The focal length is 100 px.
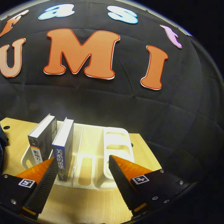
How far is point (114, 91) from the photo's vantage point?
0.510 metres

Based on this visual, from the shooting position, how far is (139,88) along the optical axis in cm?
52.0

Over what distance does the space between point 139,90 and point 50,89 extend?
1.559ft

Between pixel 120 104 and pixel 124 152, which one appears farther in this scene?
pixel 120 104

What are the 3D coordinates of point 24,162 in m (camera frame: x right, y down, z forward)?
(-0.248, 0.181, 0.181)

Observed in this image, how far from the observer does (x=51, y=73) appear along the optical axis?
0.394 metres

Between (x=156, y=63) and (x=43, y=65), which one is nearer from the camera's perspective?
(x=43, y=65)

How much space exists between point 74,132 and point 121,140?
0.618ft

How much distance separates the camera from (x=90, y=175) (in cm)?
33.5

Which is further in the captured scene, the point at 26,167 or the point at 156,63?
the point at 156,63

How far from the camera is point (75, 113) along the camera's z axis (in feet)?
1.821

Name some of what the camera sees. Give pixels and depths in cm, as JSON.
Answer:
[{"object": "shelf", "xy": [116, 146], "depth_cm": 33.7}, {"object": "books", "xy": [63, 146], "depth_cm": 17.7}]

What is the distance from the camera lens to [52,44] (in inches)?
12.23

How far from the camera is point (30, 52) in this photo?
30.1 centimetres

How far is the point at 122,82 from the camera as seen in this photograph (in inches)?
19.19

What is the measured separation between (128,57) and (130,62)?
32 mm

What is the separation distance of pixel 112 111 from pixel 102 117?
69mm

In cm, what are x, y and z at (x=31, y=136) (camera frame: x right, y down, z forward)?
(-17.8, 6.4, 16.9)
